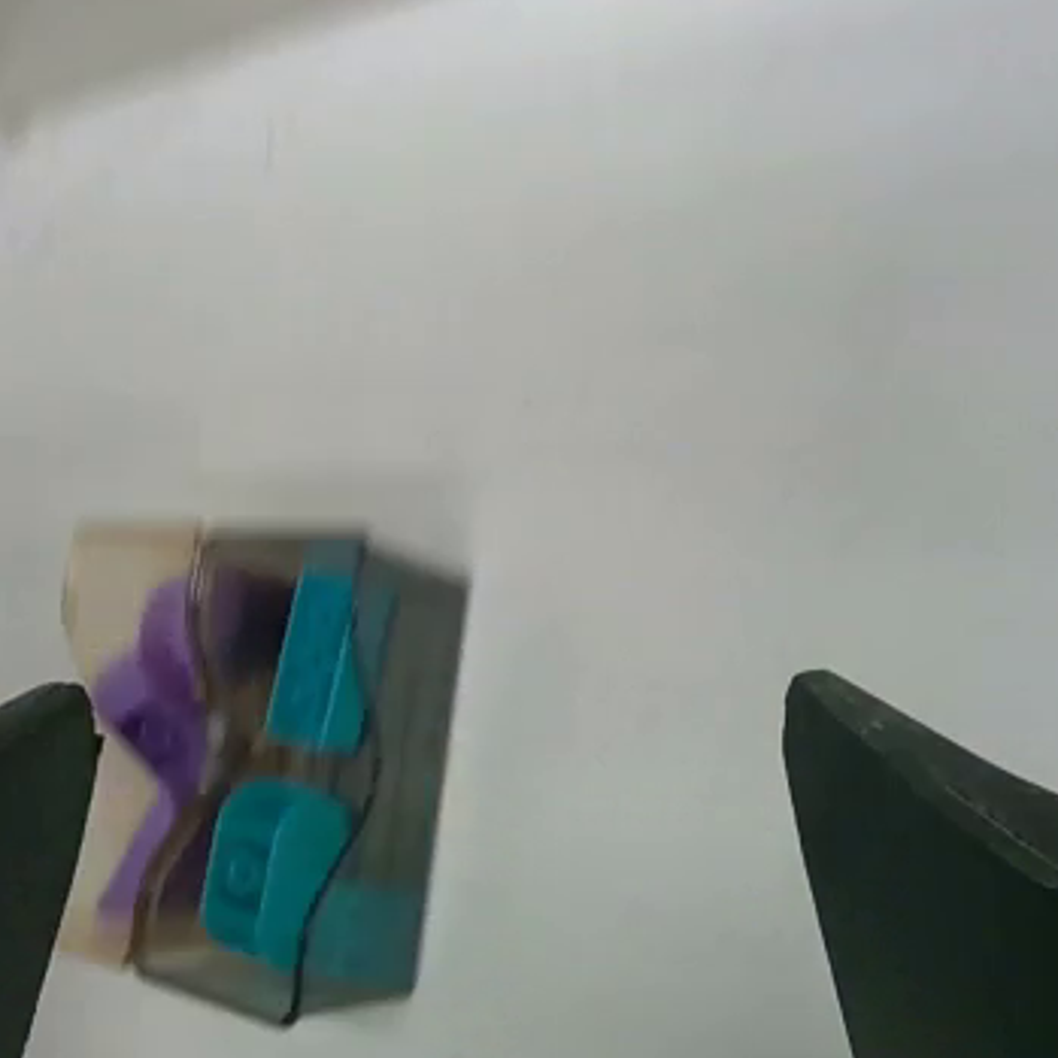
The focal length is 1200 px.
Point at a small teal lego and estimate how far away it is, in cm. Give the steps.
Location: (322, 683)
Edge pixels: (287, 638), (379, 659)
Size in the image = sqrt((379 - 287)^2 + (659 - 638)^2) = 94 px
Actual size: about 3.5 cm
Distance from the camera = focal length * actual size / size in the image = 1200 * 3.5 / 94 = 44.7 cm
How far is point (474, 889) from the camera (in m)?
0.42
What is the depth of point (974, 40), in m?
0.38
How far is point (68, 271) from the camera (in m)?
0.65
